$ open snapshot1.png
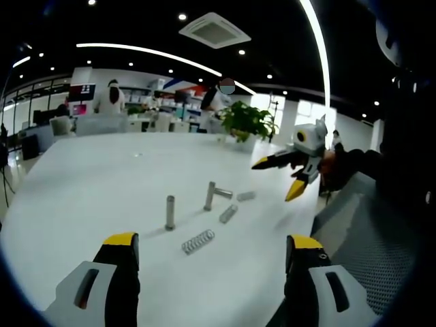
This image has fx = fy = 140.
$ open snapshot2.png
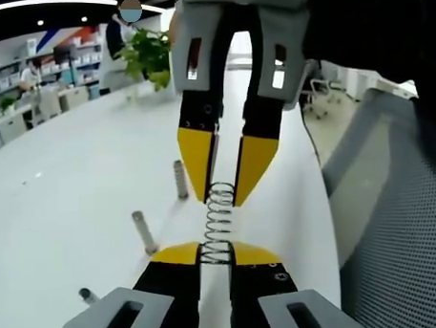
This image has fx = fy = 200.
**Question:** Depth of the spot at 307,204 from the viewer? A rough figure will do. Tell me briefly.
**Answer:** Around 25 cm.

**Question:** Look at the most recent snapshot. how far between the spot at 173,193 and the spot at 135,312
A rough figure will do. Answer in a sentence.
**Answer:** They're about 24 cm apart.

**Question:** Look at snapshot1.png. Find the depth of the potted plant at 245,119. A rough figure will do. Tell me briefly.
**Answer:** Approximately 85 cm.

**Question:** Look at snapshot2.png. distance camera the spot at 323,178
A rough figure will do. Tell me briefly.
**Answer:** Depth: 32 cm.

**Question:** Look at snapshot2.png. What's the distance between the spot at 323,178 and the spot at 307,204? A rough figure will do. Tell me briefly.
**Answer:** 10 cm or so.

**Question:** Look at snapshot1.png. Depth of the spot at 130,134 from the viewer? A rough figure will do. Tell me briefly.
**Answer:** 89 cm or so.

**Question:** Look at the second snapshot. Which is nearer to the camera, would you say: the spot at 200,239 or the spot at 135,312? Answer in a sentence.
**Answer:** The nearer one is the spot at 135,312.

